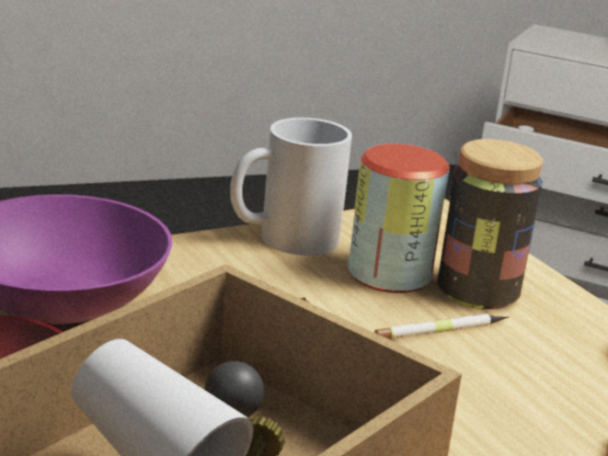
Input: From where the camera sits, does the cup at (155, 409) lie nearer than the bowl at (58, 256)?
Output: Yes.
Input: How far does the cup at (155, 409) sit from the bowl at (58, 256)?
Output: My estimate is 337 mm.
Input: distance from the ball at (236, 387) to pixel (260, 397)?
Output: I'd say 21 mm.
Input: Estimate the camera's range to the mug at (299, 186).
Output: It's roughly 992 mm from the lens.
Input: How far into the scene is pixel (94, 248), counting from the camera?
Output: Roughly 952 mm.
